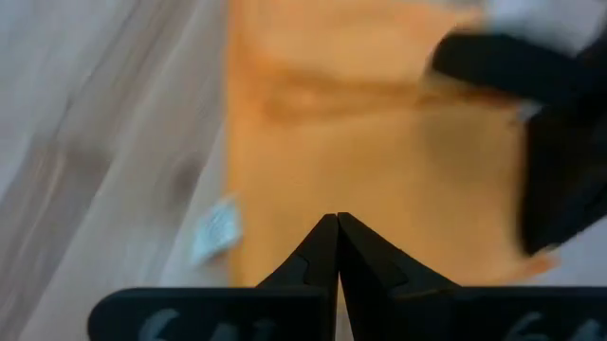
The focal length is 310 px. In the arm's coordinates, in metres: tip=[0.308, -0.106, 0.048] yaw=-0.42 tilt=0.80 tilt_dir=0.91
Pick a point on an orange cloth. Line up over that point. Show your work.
Orange cloth: pixel (367, 138)
Going straight down, the gripper lands at: (302, 252)
Error right in the picture ~ 0.038 m
Error up in the picture ~ 0.069 m
Picture right, in the arm's axes = (cos(yaw), sin(yaw)) = (cos(-0.42), sin(-0.42)) = (0.913, -0.408)
Picture up, in the arm's axes = (-sin(yaw), cos(yaw)) = (0.408, 0.913)
Move = error right * picture right + error up * picture up = 0.038 * (0.913, -0.408) + 0.069 * (0.408, 0.913) = (0.063, 0.047) m
New position = tip + move = (0.308, -0.106) + (0.063, 0.047) = (0.371, -0.059) m
Distance to move = sqrt(0.063**2 + 0.047**2) = 0.079 m
Lined up before the move (within 0.02 m)? 0.079 >= 0.02, so no
